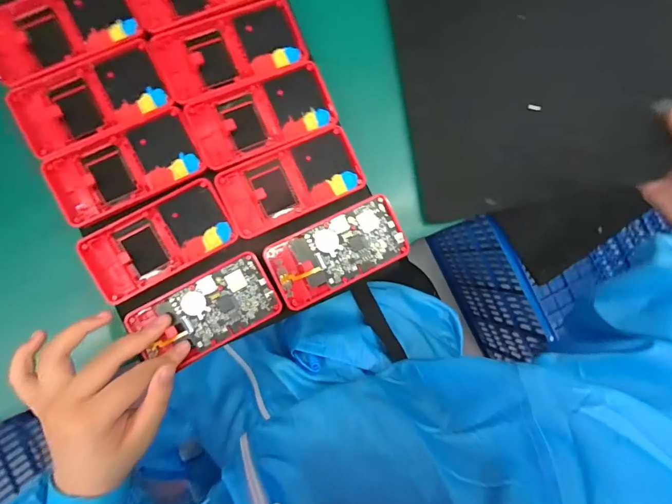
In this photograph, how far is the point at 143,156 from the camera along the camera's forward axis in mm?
305

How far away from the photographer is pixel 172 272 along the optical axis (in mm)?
305

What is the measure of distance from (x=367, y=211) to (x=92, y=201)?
239mm

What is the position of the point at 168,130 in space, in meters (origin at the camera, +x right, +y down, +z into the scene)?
(-0.144, -0.104, 0.305)

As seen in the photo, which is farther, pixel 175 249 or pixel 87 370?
pixel 175 249

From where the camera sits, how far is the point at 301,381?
0.390m

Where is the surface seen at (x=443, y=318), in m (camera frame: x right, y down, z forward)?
(0.160, 0.099, 0.528)

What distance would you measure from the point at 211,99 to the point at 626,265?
0.407 metres

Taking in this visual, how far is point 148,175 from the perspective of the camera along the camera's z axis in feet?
1.006

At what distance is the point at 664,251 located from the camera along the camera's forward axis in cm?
30.9

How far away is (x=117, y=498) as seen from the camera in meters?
0.282

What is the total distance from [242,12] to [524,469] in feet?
1.319

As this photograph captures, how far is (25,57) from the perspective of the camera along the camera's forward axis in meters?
0.302

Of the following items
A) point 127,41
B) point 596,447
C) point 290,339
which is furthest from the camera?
point 290,339

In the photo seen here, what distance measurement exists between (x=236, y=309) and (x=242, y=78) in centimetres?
20.2

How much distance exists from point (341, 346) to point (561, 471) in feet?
0.770

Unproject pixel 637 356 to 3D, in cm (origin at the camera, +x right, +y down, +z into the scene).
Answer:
(26.0, 9.0, 30.6)

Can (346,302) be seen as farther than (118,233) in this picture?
Yes

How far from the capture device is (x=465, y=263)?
3.208ft

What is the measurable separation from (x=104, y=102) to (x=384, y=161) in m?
0.256

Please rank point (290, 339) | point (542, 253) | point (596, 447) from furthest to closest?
point (542, 253), point (290, 339), point (596, 447)

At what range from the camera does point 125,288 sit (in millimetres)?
306

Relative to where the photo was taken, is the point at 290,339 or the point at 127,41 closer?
the point at 127,41
